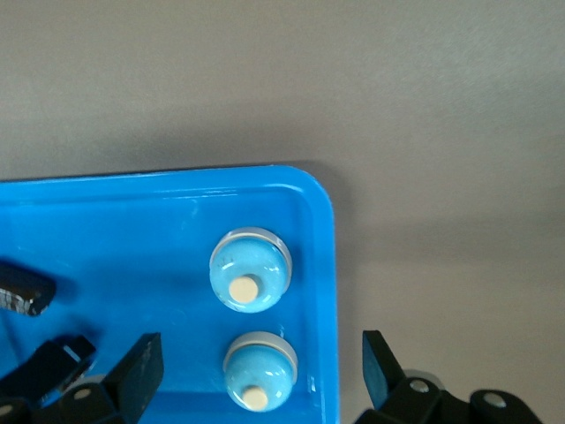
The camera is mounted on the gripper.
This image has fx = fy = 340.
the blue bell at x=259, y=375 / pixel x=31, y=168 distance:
24.7 centimeters
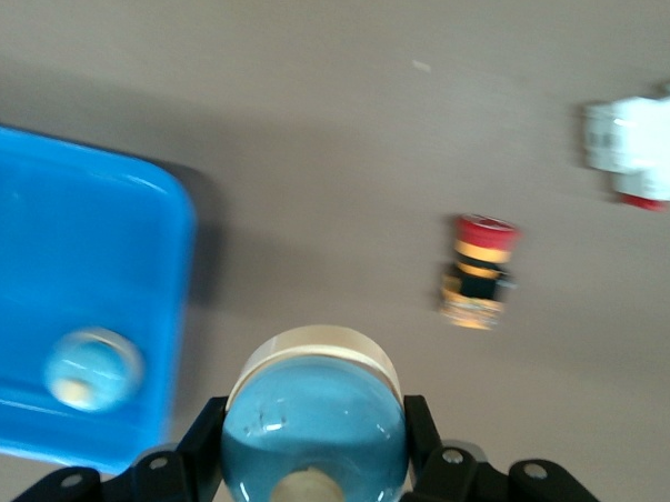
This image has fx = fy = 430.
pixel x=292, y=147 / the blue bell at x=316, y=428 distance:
22.7 centimeters
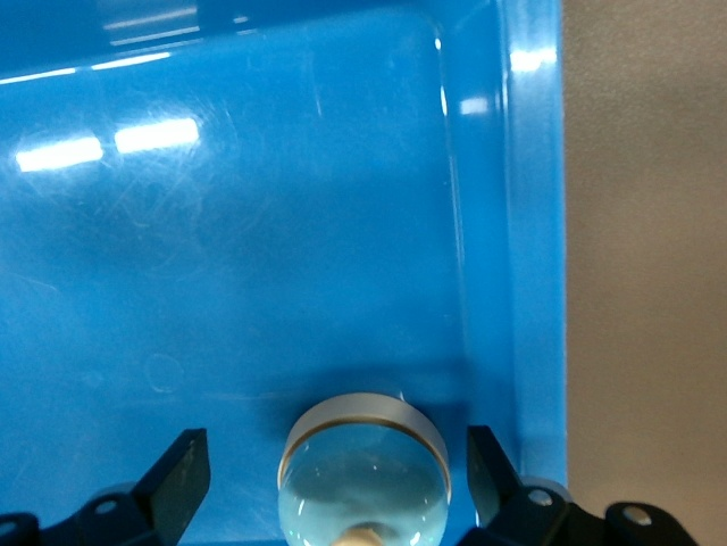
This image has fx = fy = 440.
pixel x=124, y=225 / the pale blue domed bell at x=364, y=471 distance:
11.5 centimeters
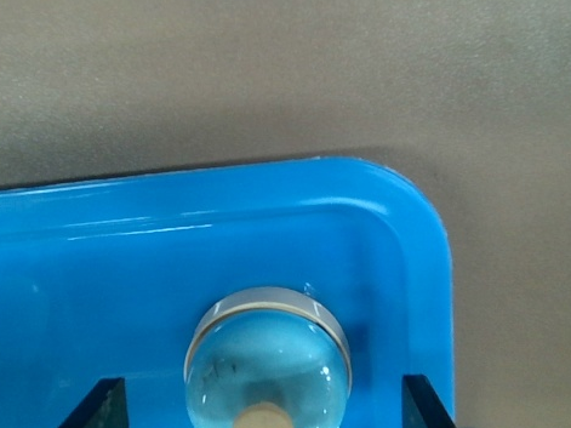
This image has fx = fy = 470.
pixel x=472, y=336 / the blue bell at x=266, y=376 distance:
8.7 centimeters
